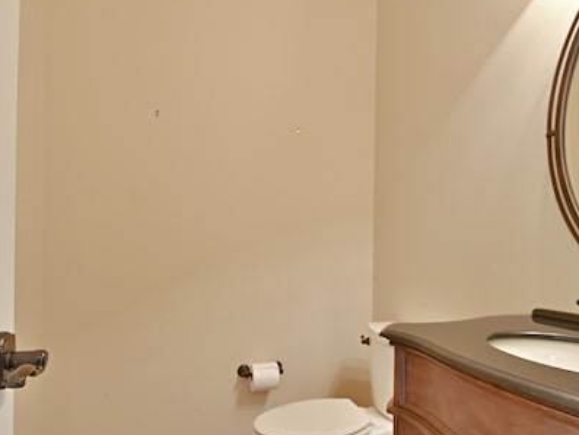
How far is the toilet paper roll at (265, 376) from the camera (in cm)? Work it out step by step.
Endpoints: (250, 378), (281, 378)
Physical span ≈ 14.6 cm
Span in the image = 281 - 250 = 31 px
Focal length ≈ 440 px
Depth = focal length × physical span / span in the image = 440 × 14.6 / 31 = 207.2 cm
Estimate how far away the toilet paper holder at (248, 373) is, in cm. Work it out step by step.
Endpoints: (237, 371), (283, 367)
Physical span ≈ 21.9 cm
Span in the image = √((283 - 237)² + (371 - 367)²) = 46 px
Depth = focal length × physical span / span in the image = 440 × 21.9 / 46 = 209.5 cm
